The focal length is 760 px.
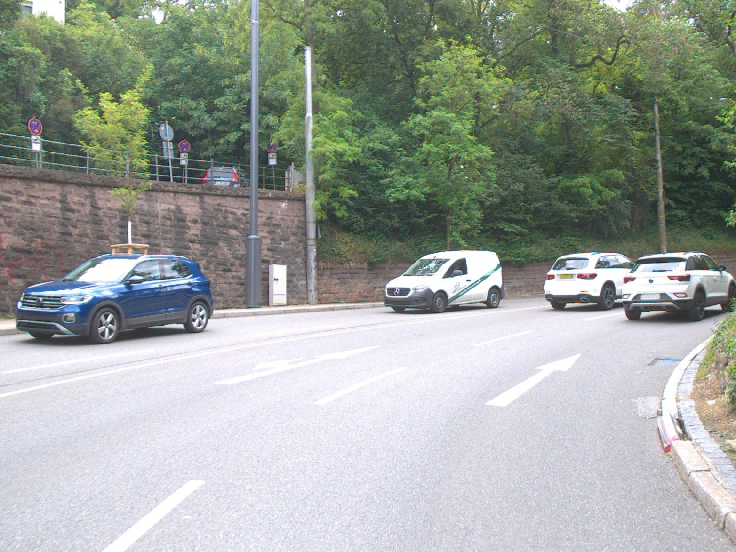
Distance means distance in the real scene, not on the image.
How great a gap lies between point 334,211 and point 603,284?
12.5 metres

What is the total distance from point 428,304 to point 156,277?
9264 millimetres

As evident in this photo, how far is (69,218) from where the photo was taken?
21520 millimetres

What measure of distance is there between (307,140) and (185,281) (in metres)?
14.2

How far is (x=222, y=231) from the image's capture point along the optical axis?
26.1 m

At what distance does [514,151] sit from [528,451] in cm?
3156

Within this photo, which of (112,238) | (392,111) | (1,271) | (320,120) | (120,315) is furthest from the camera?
(392,111)

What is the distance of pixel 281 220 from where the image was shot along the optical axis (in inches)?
1106

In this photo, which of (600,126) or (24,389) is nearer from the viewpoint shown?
(24,389)

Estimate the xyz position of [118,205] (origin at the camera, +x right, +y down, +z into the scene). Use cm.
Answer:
(-745, -200, 2299)

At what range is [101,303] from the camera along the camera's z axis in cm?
1385

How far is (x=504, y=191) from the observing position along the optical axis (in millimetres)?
35043

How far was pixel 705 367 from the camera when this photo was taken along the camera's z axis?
10.2 metres

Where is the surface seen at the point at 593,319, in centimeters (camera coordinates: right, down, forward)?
(568, 104, 1896)

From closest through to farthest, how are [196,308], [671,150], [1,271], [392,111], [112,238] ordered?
1. [196,308]
2. [1,271]
3. [112,238]
4. [392,111]
5. [671,150]

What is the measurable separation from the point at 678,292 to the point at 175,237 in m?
15.3

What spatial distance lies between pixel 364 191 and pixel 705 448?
2703 cm

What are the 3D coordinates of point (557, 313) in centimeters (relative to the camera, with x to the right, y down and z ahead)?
(531, 99, 2107)

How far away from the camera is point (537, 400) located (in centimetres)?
876

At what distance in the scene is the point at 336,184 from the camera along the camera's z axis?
101 feet

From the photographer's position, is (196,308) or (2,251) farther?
(2,251)

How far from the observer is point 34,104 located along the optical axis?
1188 inches
